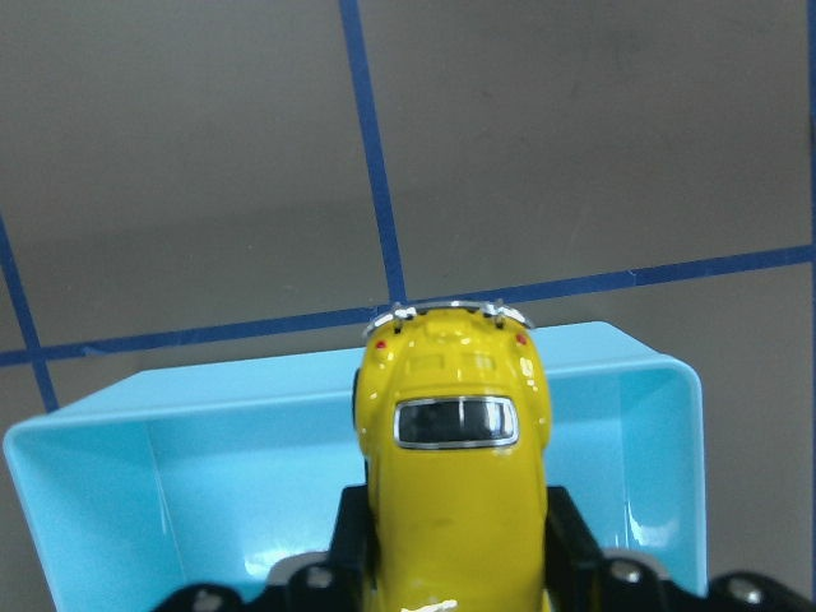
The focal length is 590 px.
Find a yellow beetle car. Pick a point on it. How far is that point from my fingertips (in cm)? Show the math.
Where the fingertips would meet: pixel (455, 523), depth ≈ 16.0 cm
Yellow beetle car: pixel (451, 395), depth ≈ 13.0 cm
Ahead = object depth - fingertip depth = 13.0 - 16.0 = -3.0 cm
Right of the fingertips ≈ -0.3 cm
Down from the fingertips ≈ -3.9 cm
Total distance = sqrt(ahead^2 + right^2 + down^2) = sqrt((-3.0)^2 + (-0.3)^2 + (-3.9)^2) = 4.9 cm
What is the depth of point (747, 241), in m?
0.324
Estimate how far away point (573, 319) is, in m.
0.343
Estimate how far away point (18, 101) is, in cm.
34.5
